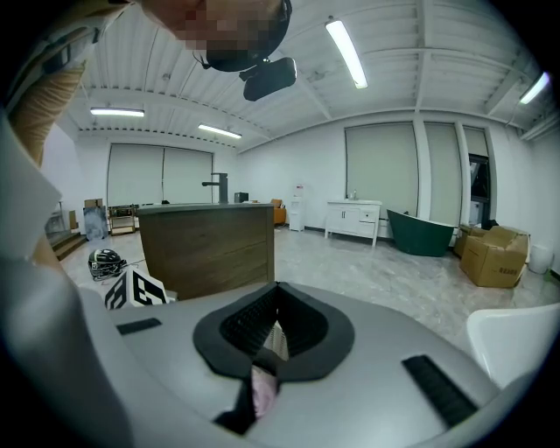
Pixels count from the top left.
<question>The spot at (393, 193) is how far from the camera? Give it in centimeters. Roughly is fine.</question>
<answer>217 cm</answer>
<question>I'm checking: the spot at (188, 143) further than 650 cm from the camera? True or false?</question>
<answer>False</answer>
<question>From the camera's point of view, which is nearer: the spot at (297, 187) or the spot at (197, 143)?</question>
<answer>The spot at (297, 187)</answer>
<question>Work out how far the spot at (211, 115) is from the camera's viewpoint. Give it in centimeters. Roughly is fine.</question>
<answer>227 cm</answer>
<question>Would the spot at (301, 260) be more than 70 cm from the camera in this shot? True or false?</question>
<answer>True</answer>
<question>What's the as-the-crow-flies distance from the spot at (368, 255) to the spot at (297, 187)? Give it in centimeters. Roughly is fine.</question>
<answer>217 cm</answer>
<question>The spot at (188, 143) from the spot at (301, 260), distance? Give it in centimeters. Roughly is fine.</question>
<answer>486 cm</answer>
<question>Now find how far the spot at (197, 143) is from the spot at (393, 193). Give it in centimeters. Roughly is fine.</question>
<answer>573 cm</answer>
